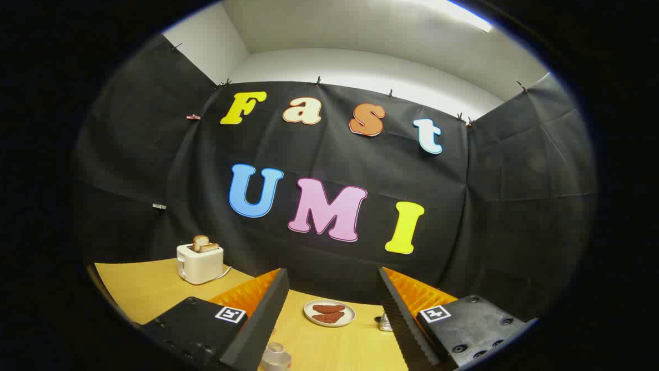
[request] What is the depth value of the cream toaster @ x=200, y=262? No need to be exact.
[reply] Roughly 0.50 m from the viewpoint.
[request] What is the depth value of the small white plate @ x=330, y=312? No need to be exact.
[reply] Roughly 0.50 m from the viewpoint.
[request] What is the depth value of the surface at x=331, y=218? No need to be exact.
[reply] Roughly 0.84 m from the viewpoint.
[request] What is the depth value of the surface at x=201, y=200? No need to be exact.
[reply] Roughly 0.93 m from the viewpoint.
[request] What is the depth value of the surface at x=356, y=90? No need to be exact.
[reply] Roughly 1.03 m from the viewpoint.
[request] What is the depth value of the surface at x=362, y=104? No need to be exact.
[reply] Roughly 0.99 m from the viewpoint.
